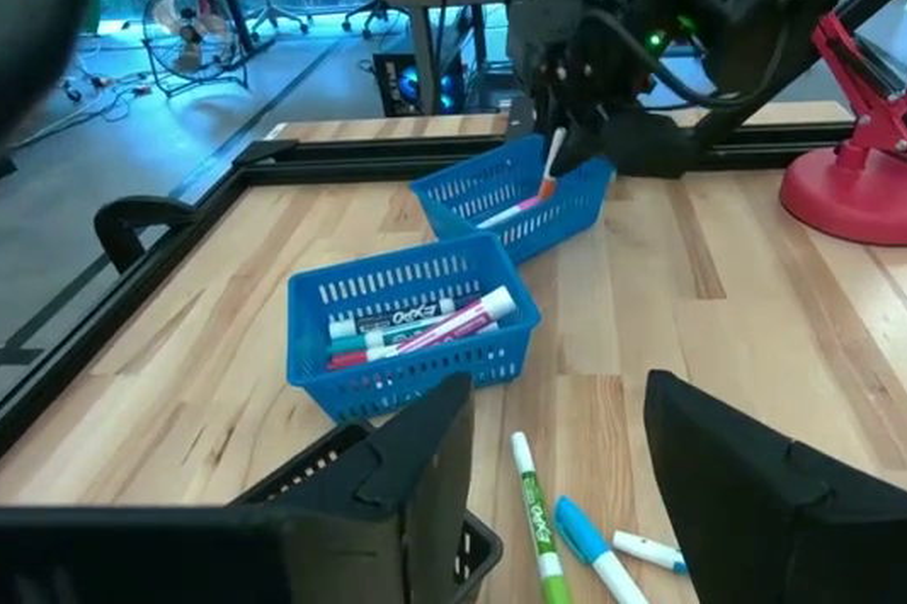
Pointing the TCP at the green marker at (545, 535) means moving it in the image down.
Lining the jaws up with the blue marker at (582, 536) requires a translation of 25 mm to the right and 150 mm down.
